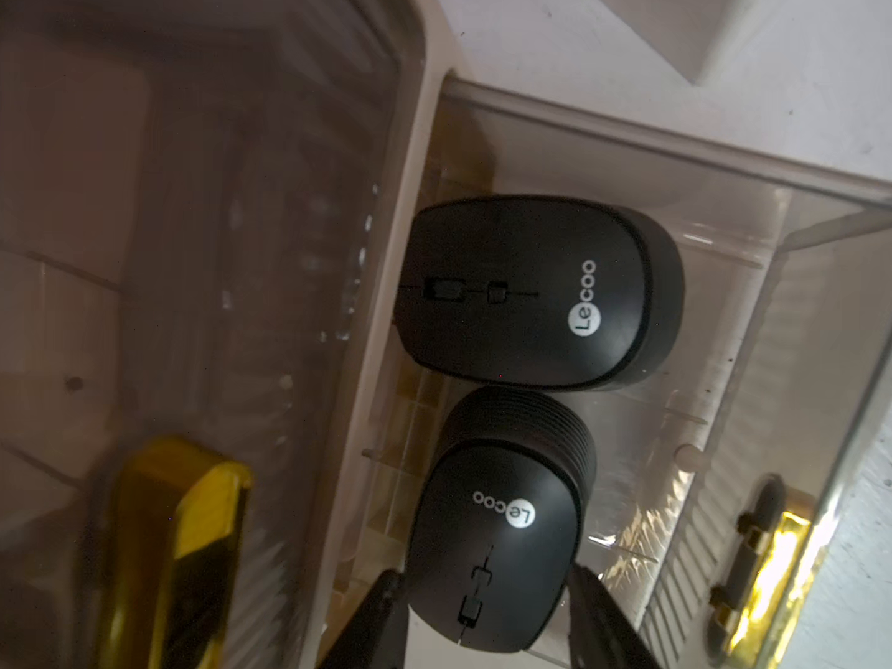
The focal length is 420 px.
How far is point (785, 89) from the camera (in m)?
0.145
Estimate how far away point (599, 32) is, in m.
0.157
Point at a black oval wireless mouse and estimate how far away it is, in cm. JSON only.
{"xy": [500, 514], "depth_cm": 13.7}
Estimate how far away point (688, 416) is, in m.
0.164
